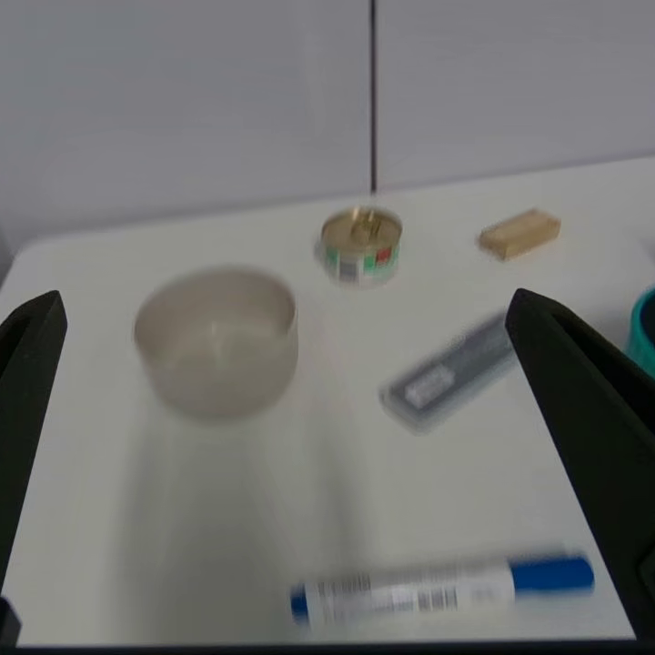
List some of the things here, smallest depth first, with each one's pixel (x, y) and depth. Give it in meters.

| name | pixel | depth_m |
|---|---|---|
| blue and white marker | [349, 598] | 0.286 |
| beige bowl | [216, 343] | 0.446 |
| small tin can | [359, 245] | 0.476 |
| wooden block | [514, 236] | 0.486 |

